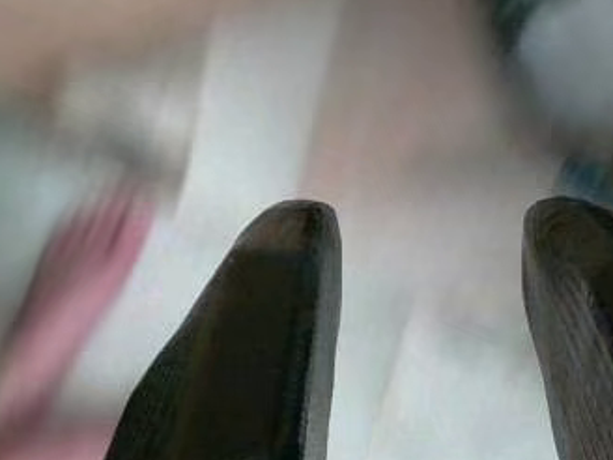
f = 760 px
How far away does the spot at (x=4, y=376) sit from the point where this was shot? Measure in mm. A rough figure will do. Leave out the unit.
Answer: 695
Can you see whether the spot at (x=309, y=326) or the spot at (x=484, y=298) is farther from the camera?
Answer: spot at (x=484, y=298)
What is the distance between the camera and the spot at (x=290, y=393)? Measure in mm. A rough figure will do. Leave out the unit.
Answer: 63
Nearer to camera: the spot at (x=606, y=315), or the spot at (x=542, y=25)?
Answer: spot at (x=606, y=315)
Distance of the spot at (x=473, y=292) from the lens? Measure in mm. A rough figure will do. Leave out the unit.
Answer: 626
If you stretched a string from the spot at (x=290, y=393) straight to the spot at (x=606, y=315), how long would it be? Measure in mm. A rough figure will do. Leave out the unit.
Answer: 29
